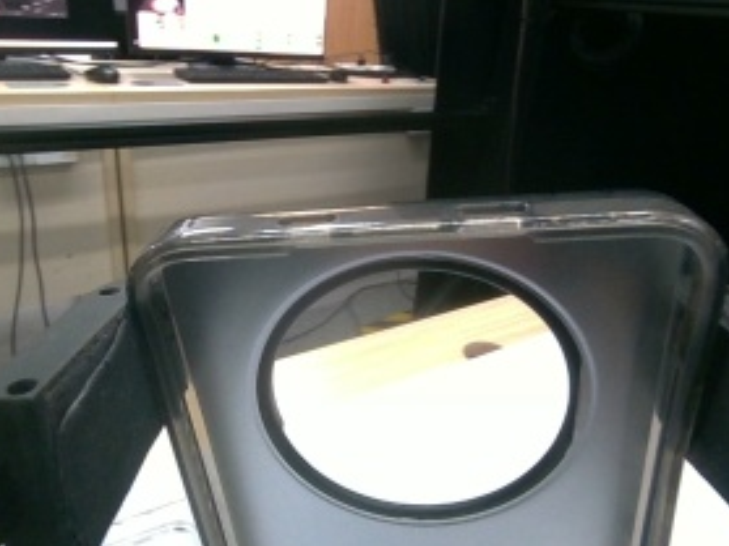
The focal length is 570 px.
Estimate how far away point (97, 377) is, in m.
0.070
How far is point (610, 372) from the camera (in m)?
0.078
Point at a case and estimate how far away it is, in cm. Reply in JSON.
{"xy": [607, 259], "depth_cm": 7.4}
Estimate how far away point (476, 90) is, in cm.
145.5
